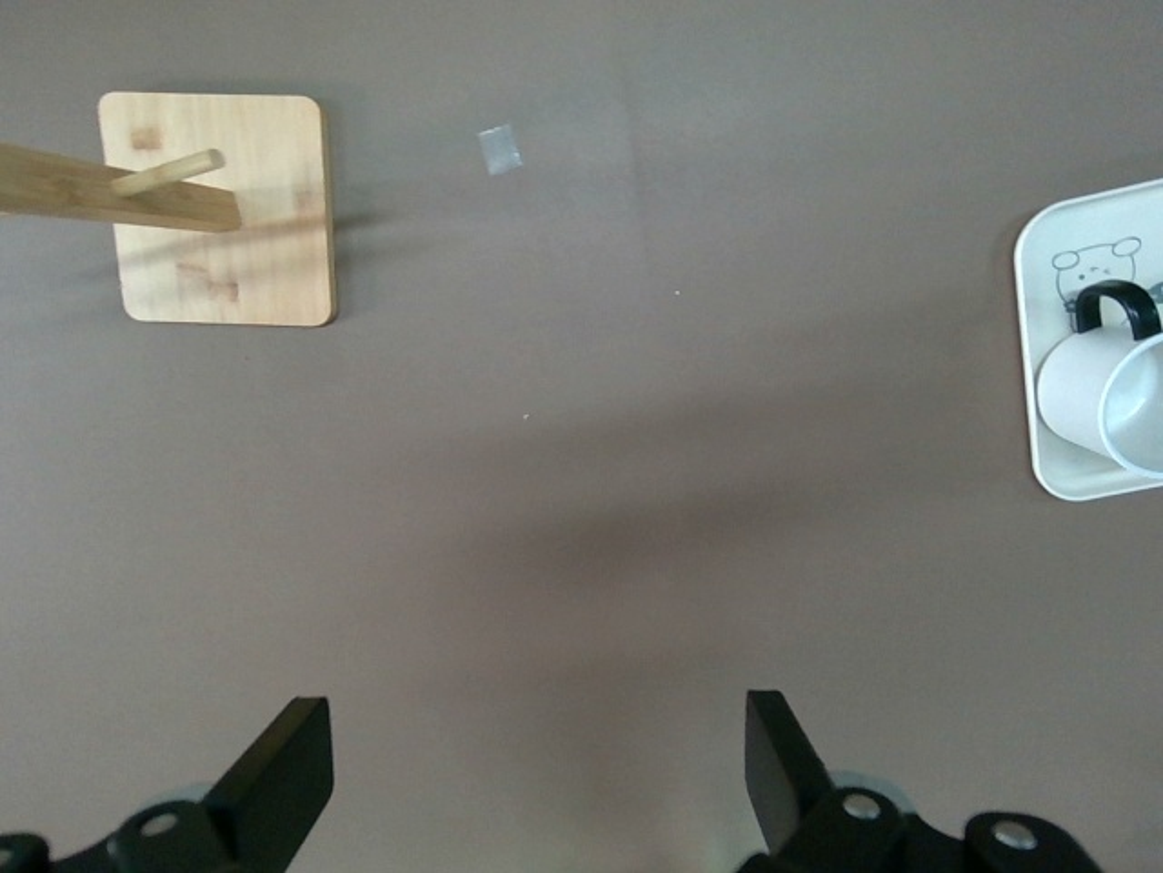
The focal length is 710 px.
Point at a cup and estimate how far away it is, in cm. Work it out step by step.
Pixel: (1100, 381)
Edges: (1100, 282), (1100, 453)
Size in the image = 453 - 282 = 171 px
Actual size: about 11.1 cm
Depth = focal length * actual size / size in the image = 710 * 11.1 / 171 = 46.1 cm
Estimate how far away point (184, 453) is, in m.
0.56
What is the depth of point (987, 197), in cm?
49.0
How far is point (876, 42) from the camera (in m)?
0.47
